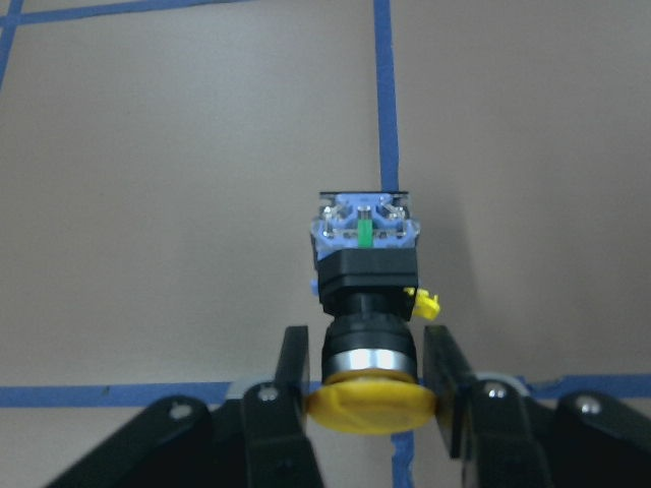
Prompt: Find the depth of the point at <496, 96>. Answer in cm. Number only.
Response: 25.2

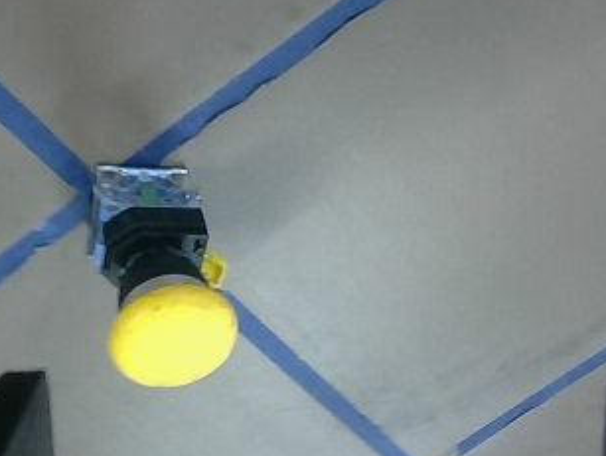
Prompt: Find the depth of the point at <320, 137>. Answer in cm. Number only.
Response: 32.9

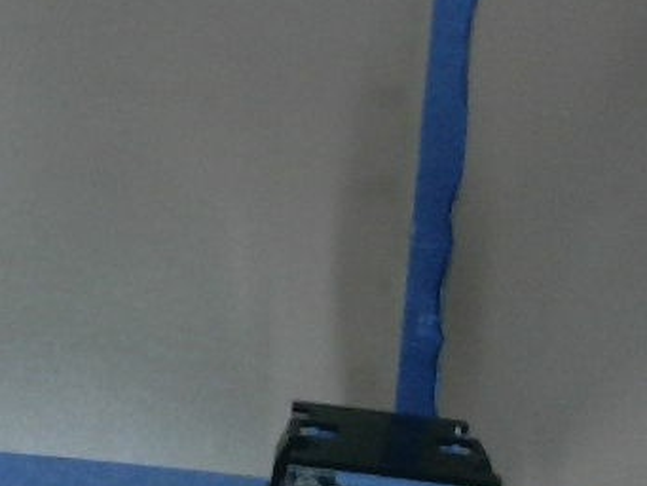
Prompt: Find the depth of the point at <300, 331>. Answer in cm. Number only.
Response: 19.3

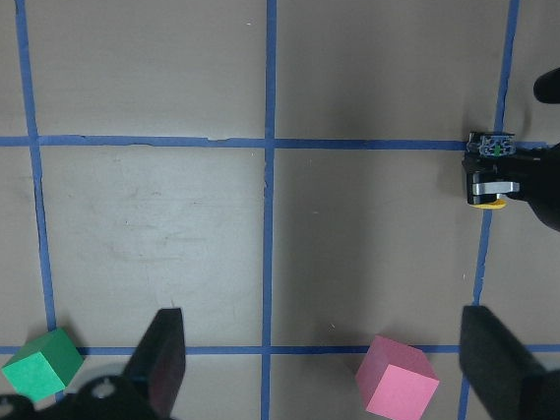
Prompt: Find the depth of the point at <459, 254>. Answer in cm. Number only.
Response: 50.5

